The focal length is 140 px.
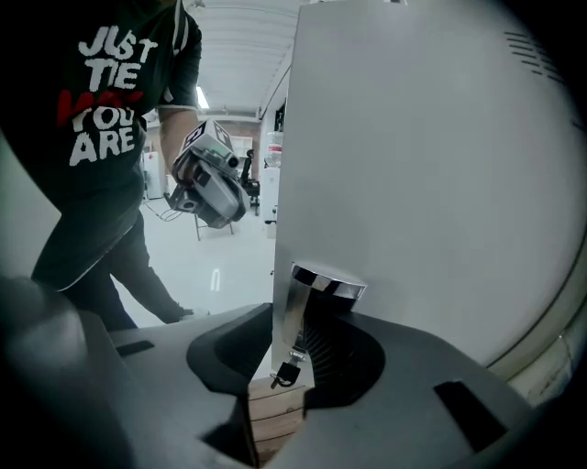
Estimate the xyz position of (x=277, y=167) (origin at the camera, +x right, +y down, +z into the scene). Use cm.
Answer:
(-18.9, -92.9, 174.2)

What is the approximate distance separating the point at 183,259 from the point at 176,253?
191 millimetres

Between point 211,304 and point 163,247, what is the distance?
118.8 centimetres

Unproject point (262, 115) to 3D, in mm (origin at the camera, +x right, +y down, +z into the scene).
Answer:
(-917, -3852, 3554)

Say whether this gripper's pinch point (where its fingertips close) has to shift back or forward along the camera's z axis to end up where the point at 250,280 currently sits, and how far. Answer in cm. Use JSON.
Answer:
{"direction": "forward", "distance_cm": 113.1}

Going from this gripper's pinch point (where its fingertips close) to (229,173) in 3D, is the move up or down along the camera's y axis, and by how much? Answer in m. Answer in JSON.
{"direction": "up", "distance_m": 0.163}

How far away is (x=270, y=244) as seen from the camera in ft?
5.900

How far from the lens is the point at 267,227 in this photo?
180.7 cm

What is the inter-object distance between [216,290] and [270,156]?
5.388ft

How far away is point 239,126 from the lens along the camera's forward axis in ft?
11.952

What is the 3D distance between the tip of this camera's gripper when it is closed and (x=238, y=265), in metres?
1.417

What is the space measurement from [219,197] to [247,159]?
300.2 cm

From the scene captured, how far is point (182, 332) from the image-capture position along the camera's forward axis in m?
0.048

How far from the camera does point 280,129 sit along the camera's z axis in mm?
3058

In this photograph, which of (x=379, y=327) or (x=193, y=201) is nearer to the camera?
(x=379, y=327)

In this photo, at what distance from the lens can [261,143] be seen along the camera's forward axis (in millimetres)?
3889

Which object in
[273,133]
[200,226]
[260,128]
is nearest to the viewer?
[273,133]

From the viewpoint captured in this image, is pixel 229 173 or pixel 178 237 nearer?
pixel 229 173

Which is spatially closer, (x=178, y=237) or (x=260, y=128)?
(x=178, y=237)

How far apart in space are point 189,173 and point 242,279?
121.3 centimetres

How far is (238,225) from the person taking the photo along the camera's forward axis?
213.2 cm

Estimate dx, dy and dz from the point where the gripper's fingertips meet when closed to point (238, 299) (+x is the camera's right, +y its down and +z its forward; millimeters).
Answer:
(-430, 478, 945)

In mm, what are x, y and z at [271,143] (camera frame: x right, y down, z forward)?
(-260, -1181, 1556)

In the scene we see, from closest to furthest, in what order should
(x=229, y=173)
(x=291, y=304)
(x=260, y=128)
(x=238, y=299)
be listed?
(x=291, y=304), (x=229, y=173), (x=238, y=299), (x=260, y=128)

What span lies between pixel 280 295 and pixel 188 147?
237 millimetres

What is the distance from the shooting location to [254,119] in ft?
12.027

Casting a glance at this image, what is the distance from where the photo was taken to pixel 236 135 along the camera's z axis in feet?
12.218
